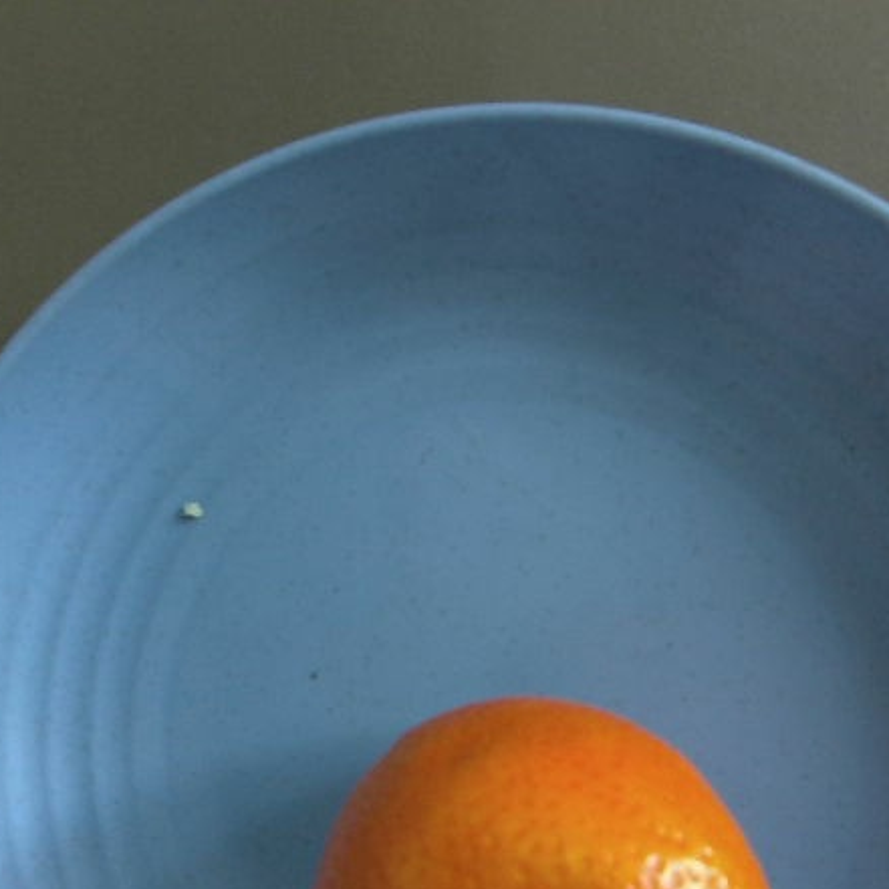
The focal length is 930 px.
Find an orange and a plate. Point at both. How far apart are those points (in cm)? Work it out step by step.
Orange: pixel (527, 829), depth ≈ 11.5 cm
Plate: pixel (599, 406), depth ≈ 17.8 cm
Gap across the image ≈ 6.0 cm
Depth gap = 17.8 - 11.5 = 6.3 cm
Distance = √(gap across the image² + depth gap²) = √(6.0² + 6.3²) = 8.7 cm
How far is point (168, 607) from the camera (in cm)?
18.5
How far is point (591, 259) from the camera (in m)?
0.169
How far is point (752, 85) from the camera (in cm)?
18.1
